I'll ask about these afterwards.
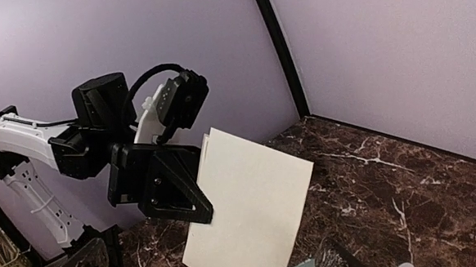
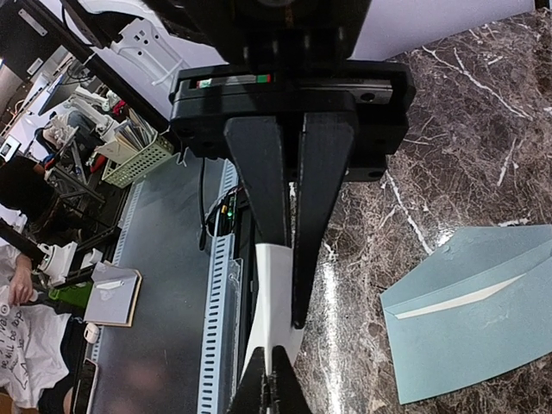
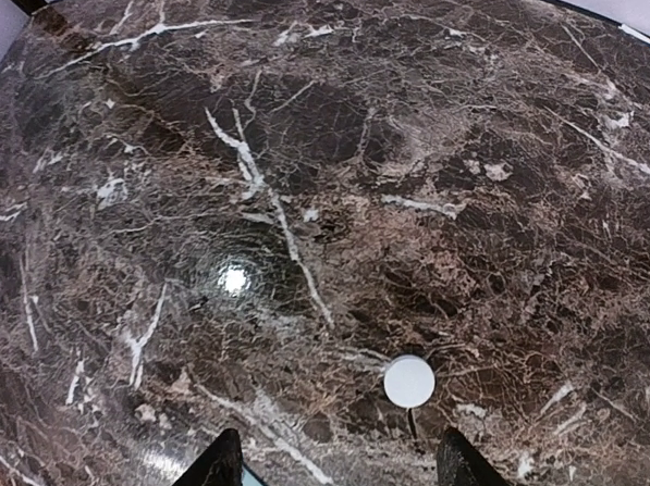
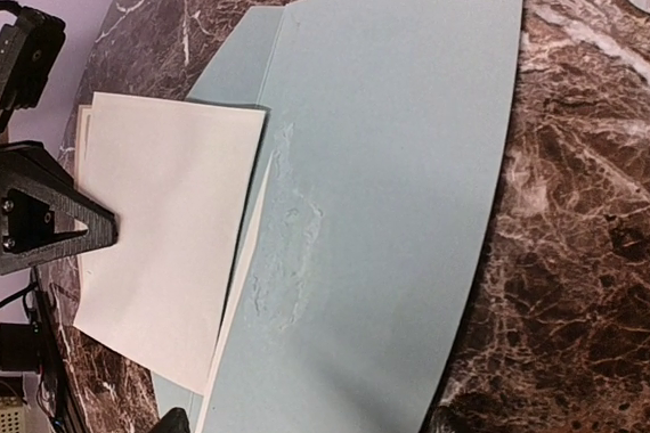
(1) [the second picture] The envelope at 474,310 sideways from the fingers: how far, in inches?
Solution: 8.3 inches to the right
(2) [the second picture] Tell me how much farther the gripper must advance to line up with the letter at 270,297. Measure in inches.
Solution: ~0.3 inches
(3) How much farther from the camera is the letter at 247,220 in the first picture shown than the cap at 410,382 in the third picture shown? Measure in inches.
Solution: 1.1 inches
